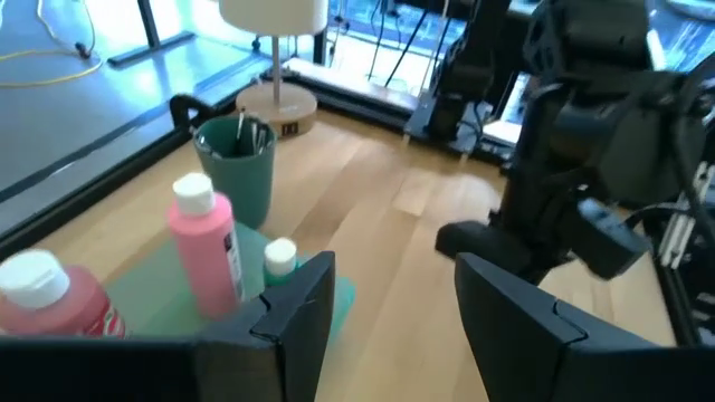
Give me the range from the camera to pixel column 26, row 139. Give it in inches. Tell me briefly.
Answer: The depth is 70.7 in.
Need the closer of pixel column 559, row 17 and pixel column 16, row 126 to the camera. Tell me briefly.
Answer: Pixel column 559, row 17 is the nearer one.
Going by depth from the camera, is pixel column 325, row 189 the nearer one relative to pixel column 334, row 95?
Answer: yes
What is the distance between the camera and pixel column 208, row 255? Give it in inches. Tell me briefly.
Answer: Depth: 11.5 in.
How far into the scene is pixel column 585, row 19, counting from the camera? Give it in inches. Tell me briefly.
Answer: Somewhere near 10.0 in.
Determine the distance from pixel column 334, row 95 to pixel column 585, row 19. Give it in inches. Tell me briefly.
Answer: About 20.8 in.
